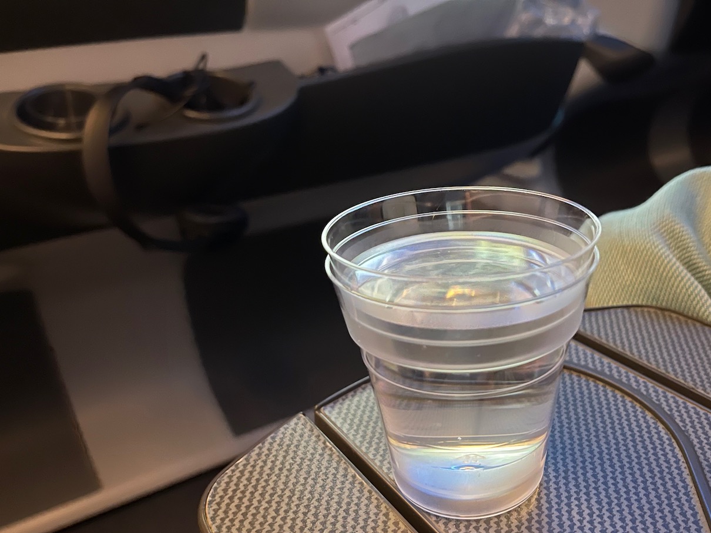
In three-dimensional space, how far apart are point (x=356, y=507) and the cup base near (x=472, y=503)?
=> about 37mm
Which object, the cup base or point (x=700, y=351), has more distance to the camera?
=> point (x=700, y=351)
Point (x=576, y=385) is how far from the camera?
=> about 315mm
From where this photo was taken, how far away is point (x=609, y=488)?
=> about 266mm
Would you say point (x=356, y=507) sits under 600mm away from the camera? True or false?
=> true
